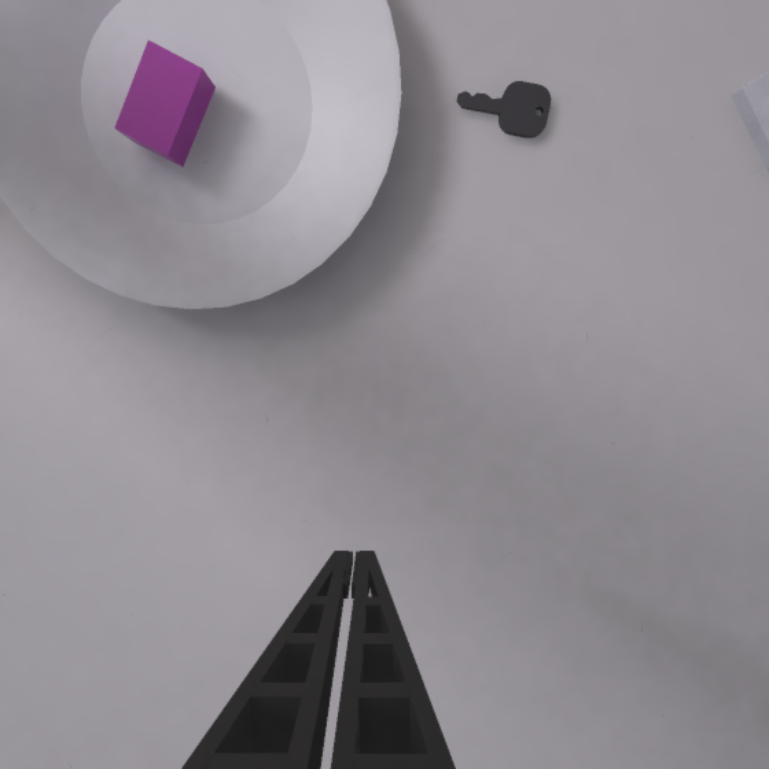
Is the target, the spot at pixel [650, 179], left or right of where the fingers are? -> right
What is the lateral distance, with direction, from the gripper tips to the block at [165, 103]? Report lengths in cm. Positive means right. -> -8.3
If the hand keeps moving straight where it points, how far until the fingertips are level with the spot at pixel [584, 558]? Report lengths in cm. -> 9.5
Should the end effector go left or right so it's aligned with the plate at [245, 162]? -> left
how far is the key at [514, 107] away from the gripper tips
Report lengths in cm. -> 20.4
